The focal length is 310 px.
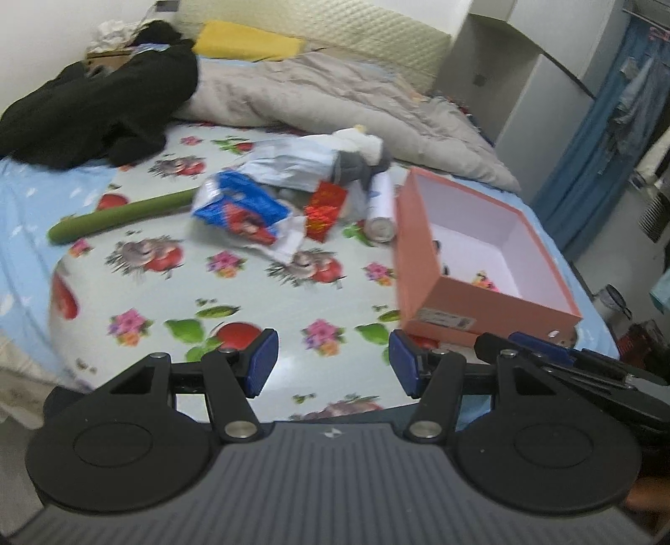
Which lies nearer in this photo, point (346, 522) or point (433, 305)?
point (346, 522)

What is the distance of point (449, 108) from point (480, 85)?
3.502 feet

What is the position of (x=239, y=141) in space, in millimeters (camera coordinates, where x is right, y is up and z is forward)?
(-237, 306, 722)

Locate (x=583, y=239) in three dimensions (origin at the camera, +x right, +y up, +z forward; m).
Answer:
(1.968, 0.191, 1.893)

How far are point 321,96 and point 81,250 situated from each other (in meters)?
0.748

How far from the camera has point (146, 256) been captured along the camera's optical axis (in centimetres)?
40.7

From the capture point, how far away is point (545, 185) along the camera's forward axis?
2167 mm

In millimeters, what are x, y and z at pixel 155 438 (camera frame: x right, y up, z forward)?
(-38, -37, 50)

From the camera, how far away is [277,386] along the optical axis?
33.7 cm

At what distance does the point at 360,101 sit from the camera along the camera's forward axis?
1022mm

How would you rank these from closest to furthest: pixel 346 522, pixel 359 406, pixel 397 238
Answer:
1. pixel 346 522
2. pixel 359 406
3. pixel 397 238

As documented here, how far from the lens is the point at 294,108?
775 mm

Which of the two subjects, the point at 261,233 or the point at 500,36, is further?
the point at 500,36

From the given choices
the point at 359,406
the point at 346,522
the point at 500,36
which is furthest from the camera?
the point at 500,36

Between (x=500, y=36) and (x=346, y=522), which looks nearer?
(x=346, y=522)

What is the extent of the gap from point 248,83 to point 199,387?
924 millimetres

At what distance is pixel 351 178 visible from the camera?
1.959ft

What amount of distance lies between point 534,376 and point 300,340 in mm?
339

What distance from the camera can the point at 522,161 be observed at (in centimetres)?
200.7

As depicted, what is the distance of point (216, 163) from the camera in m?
0.624

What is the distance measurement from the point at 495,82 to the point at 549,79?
452 millimetres

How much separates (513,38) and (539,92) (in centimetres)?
44.6

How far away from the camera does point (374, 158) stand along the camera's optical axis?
671mm
